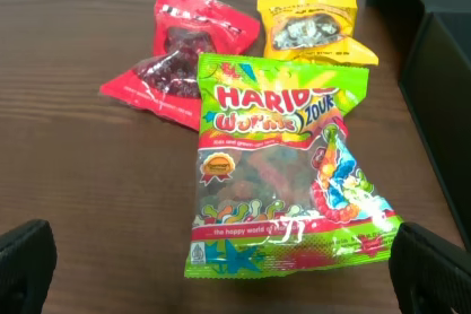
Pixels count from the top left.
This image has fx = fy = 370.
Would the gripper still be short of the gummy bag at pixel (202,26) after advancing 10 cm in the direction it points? Yes
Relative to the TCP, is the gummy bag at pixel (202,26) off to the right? No
